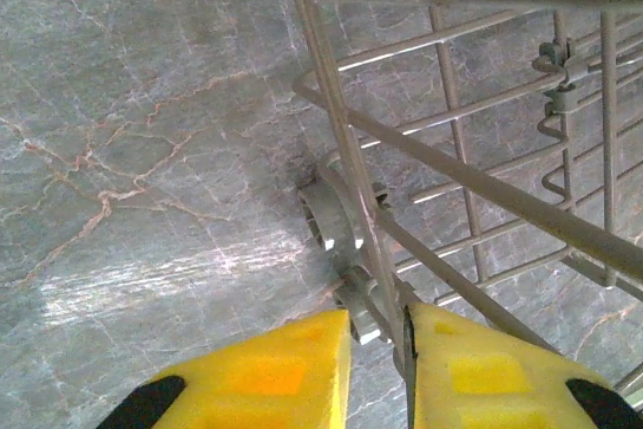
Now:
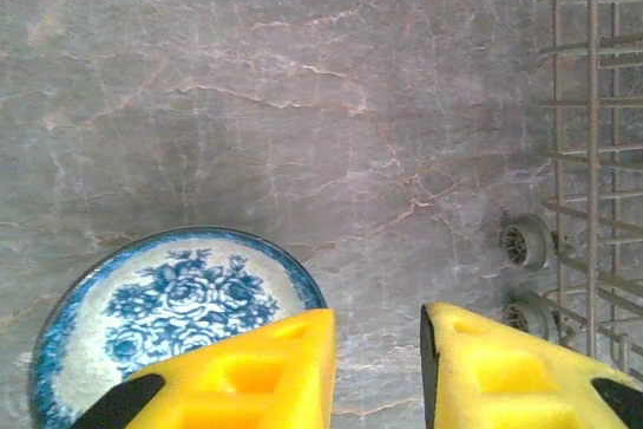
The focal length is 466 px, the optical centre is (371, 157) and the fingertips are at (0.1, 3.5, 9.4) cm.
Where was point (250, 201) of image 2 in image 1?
out of view
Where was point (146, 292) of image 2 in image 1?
out of view
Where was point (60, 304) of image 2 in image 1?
out of view
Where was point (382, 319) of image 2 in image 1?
[124, 370]
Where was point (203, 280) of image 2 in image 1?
out of view
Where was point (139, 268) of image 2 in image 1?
out of view
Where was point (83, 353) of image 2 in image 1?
out of view
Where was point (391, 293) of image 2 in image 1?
[122, 333]
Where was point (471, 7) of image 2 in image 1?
out of view
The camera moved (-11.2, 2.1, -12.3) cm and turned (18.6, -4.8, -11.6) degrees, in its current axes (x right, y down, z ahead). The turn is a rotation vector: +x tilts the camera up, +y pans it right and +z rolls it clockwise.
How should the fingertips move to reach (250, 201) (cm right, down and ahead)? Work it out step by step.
Match in image 1: out of view, so can't triangulate
Estimated depth ≈ 24.9 cm
Right of the camera = (x - centre x) · depth / focal length = (250 - 371) · 24.9 / 466 = -6.5 cm
Down from the camera = (y - centre y) · depth / focal length = (201 - 157) · 24.9 / 466 = 2.4 cm
From the fingertips = (right, down, depth) - fingertips = (-6.5, 2.4, 24.9) - (0.1, 3.5, 9.4) = (-6.6, -1.1, 15.5) cm
Between the fingers? no
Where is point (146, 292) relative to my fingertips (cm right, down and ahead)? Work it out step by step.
Match in image 1: out of view, so can't triangulate
Estimated depth ≈ 22.1 cm
Right of the camera ≈ -10.8 cm
Down from the camera ≈ 6.5 cm
From the fingertips = (right, down, depth) - fingertips = (-10.8, 6.5, 22.1) - (0.1, 3.5, 9.4) = (-10.9, 3.0, 12.7) cm
Between the fingers? no
